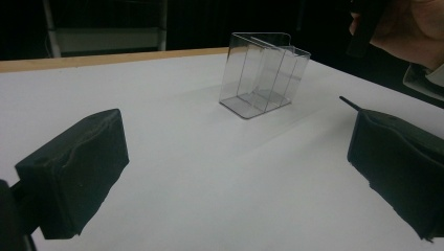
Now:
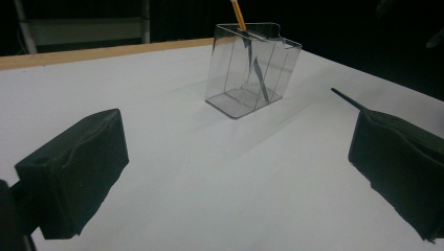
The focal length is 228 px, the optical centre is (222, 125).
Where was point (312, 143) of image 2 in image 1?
[317, 144]
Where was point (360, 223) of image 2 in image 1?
[358, 213]
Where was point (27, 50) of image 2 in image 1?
[53, 56]
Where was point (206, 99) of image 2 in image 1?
[220, 101]
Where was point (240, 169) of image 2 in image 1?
[249, 163]
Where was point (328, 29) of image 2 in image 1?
[338, 41]
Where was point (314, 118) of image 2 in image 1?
[320, 122]
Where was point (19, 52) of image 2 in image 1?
[45, 58]
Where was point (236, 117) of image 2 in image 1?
[247, 118]
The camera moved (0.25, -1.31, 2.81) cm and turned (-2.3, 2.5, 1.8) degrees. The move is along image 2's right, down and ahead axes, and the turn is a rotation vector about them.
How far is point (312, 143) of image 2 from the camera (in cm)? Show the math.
In image 1: (317, 144)
Lens distortion: small
Without the rotation = (317, 144) rotated by (2.3, -2.5, -1.8) degrees = (306, 132)
Shift in y = 132 - 143 = -11 px
Pixels from centre = 132 - 125 = 7 px
Depth = (focal length * move down - pixels from centre * move ahead) / shift = (228 * (-1.31) - 7 * 2.81) / (-11) = (-298.68 - 19.67) / (-11) = -318.35 / (-11) = 28.9 cm
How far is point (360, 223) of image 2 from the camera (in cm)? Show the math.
In image 1: (358, 213)
Lens distortion: small
Without the rotation = (358, 213) rotated by (2.3, -2.5, -1.8) degrees = (346, 197)
Shift in y = 197 - 223 = -26 px
Pixels from centre = 197 - 125 = 72 px
Depth = (focal length * move down - pixels from centre * move ahead) / shift = (228 * (-1.31) - 72 * 2.81) / (-26) = (-298.68 - 202.32) / (-26) = -501 / (-26) = 19.3 cm
